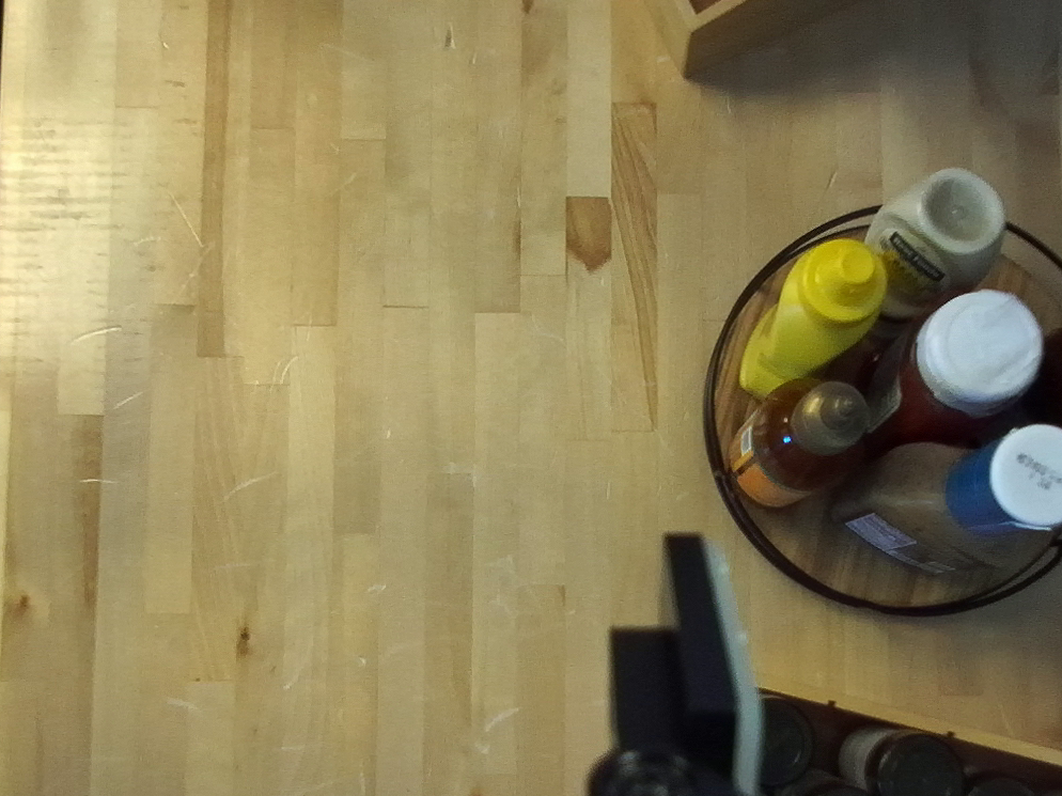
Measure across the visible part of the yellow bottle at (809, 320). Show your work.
Real span ≈ 4.2 cm
Opposite edges: (777, 300), (850, 345)
Span in the image = √((850 − 777)² + (345 − 300)²) = 86 px
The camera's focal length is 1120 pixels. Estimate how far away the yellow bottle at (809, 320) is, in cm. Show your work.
Distance from the camera = focal length × real span / span in the image = 1120 × 4.2 / 86 = 54.7 cm
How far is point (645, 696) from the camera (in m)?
0.140
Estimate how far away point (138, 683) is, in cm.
67.3
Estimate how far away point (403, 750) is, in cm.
67.1
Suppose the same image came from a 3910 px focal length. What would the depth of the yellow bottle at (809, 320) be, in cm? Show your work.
Distance from the camera = focal length × real span / span in the image = 3910 × 4.2 / 86 = 191.0 cm
